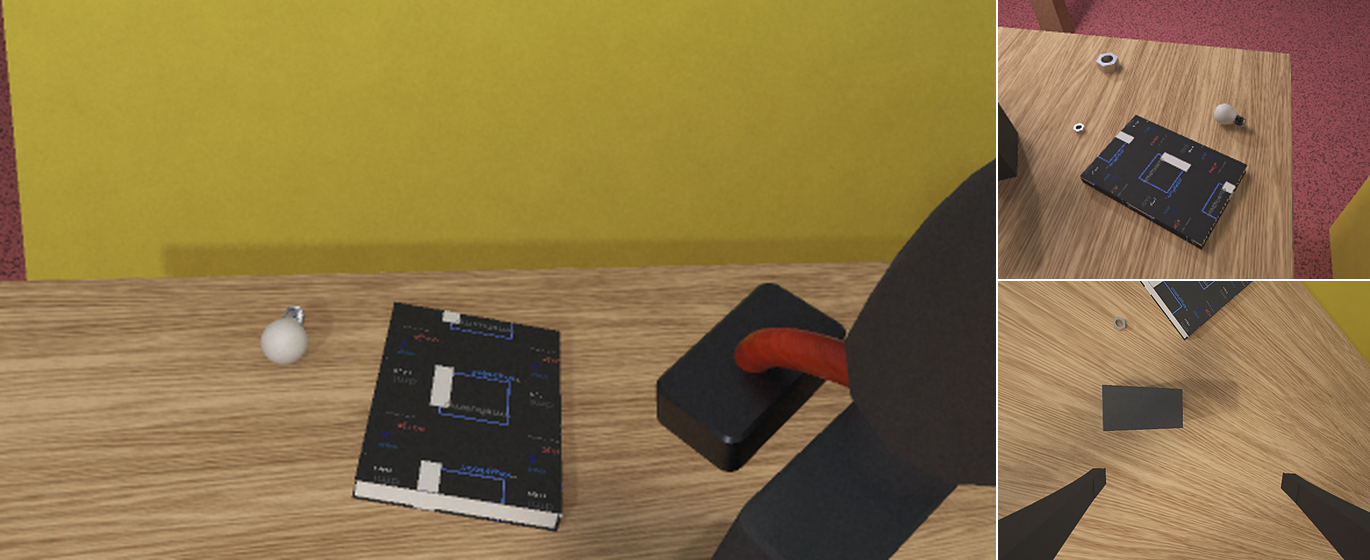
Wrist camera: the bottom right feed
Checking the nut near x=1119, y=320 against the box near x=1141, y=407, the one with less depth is the box.
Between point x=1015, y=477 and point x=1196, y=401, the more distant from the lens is point x=1196, y=401.
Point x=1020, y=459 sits 23 cm from the camera.
